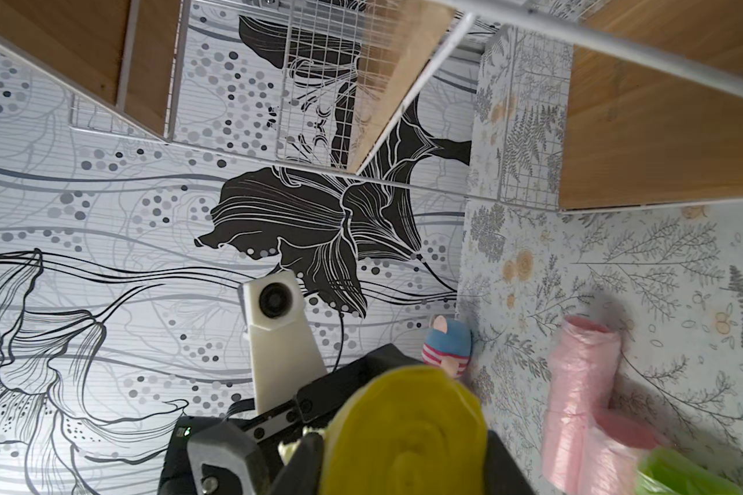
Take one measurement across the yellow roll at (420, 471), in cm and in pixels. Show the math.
Actual size ≈ 3.3 cm
Opposite edges: (322, 471), (482, 471)
Apparent size = 482 - 322 = 160 px
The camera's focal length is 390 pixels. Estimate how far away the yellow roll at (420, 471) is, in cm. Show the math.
Distance = focal length × actual size / apparent size = 390 × 3.3 / 160 = 8.0 cm
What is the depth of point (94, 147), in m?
0.64
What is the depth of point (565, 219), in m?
0.43
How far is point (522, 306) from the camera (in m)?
0.51
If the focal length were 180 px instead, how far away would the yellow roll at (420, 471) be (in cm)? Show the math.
Distance = focal length × actual size / apparent size = 180 × 3.3 / 160 = 3.7 cm
